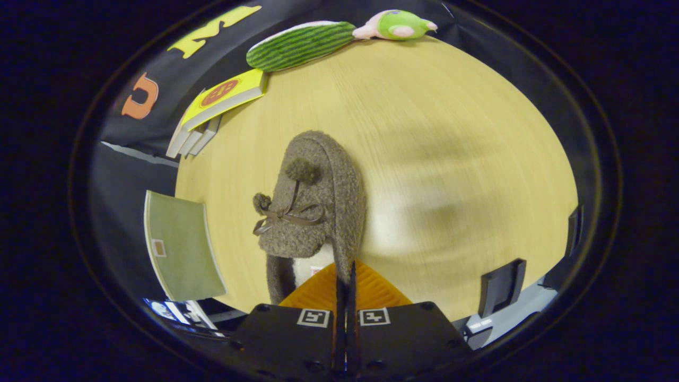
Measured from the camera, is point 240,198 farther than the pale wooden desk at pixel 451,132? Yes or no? Yes.
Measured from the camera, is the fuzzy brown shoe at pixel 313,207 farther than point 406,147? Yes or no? No.
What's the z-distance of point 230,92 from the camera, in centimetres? 30.3 centimetres.
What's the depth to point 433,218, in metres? 0.166 metres.
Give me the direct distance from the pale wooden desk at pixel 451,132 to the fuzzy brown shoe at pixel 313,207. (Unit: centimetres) 18.8 centimetres.
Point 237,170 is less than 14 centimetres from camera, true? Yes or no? No.
